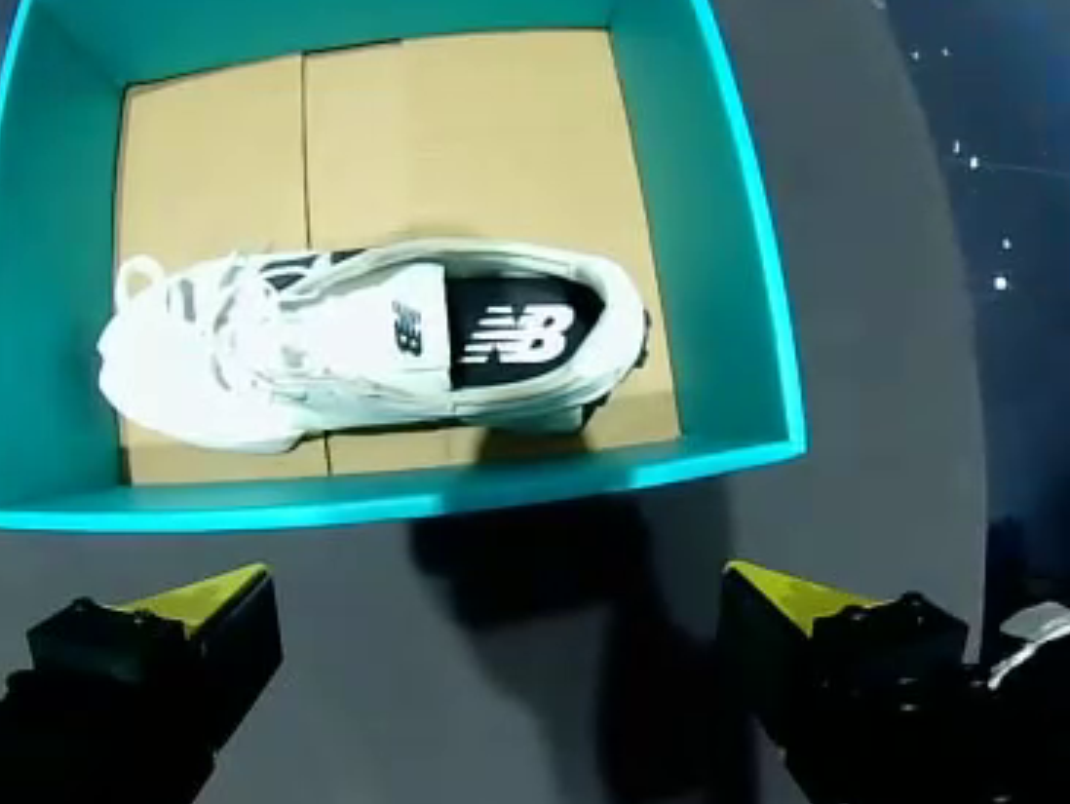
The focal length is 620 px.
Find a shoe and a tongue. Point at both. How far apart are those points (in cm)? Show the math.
Shoe: at (235, 352), depth: about 26.8 cm
Tongue: at (378, 331), depth: about 25.8 cm
Offset across the image: about 7.1 cm
Depth offset = 26.8 - 25.8 = 1.0 cm
Distance = sqrt(offset across the image^2 + depth offset^2) = sqrt(7.1^2 + 1.0^2) = 7.2 cm
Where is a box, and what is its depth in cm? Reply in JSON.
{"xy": [325, 39], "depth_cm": 36.5}
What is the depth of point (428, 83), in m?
0.38
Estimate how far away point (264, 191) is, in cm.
36.5
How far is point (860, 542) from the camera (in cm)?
36.7
